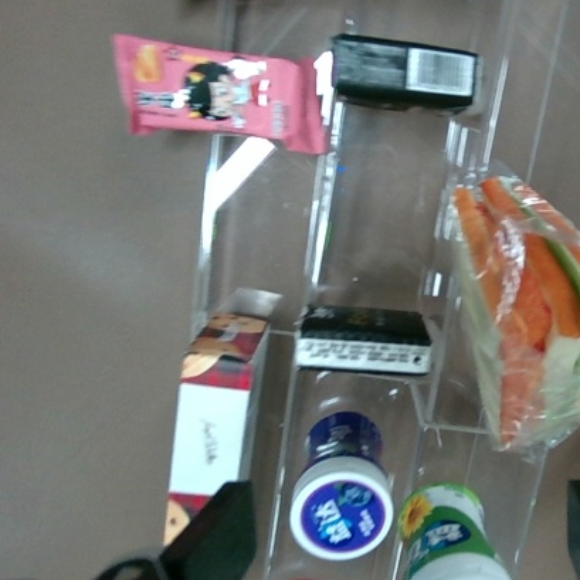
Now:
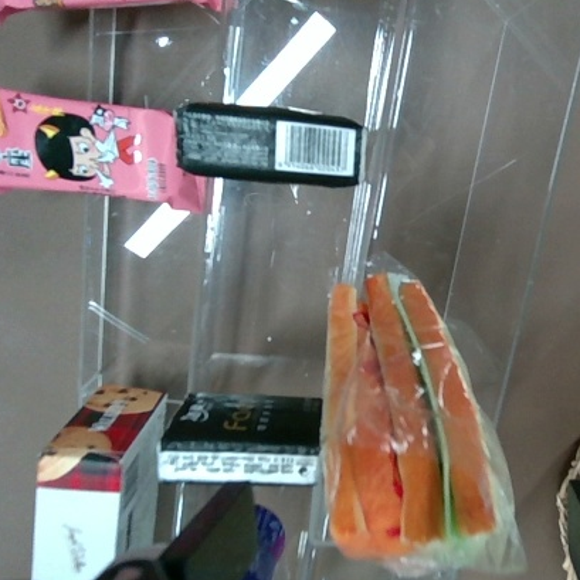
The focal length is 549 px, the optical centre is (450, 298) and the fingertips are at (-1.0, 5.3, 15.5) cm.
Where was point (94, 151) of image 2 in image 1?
[230, 94]
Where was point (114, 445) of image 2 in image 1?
[242, 351]
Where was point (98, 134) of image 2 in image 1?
[234, 79]
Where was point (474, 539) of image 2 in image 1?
out of view
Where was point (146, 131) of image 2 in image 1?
[275, 76]
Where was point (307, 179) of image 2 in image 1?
[430, 99]
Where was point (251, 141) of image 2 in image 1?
[390, 64]
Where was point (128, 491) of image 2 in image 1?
[252, 393]
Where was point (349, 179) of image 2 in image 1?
[466, 99]
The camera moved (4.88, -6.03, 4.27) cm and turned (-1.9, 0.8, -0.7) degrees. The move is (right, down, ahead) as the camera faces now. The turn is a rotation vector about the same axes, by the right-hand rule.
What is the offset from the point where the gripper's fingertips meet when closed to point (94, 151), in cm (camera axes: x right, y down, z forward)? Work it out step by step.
Match in image 1: (230, 94)
Lens distortion: small
With the camera's turn undone = (230, 94) rotated by (1.9, -0.8, 0.7) degrees = (221, 69)
Shift in x = 221 - 94 = 127 px
Pixels from centre = 221 - 450 = -229 px
Depth = (focal length * move right - pixels from centre * move ahead) / shift = (549 * 4.88 - (-229) * 4.27) / 127 = (2679.12 - (-977.83)) / 127 = 3656.95 / 127 = 28.8 cm
Right of the camera: about -18.9 cm
Down from the camera: about -7.9 cm
From the fingertips = (right, down, depth) - fingertips = (-18.9, -7.9, 28.8) - (-1.0, 5.3, 15.5) = (-17.9, -13.2, 13.3) cm
If I closed now, would that point be between the fingertips? no
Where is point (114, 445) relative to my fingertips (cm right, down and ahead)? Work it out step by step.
Match in image 1: (242, 351)
Lens distortion: small
With the camera's turn undone = (242, 351) rotated by (1.9, -0.8, 0.7) degrees = (233, 330)
Shift in x = 233 - 114 = 119 px
Pixels from centre = 233 - 450 = -217 px
Depth = (focal length * move right - pixels from centre * move ahead) / shift = (549 * 4.88 - (-217) * 4.27) / 119 = (2679.12 - (-926.59)) / 119 = 3605.71 / 119 = 30.3 cm
Right of the camera: about -18.8 cm
Down from the camera: about 8.3 cm
From the fingertips = (right, down, depth) - fingertips = (-18.8, 8.3, 30.3) - (-1.0, 5.3, 15.5) = (-17.8, 3.0, 14.8) cm
If I closed now, would that point be between the fingertips? no
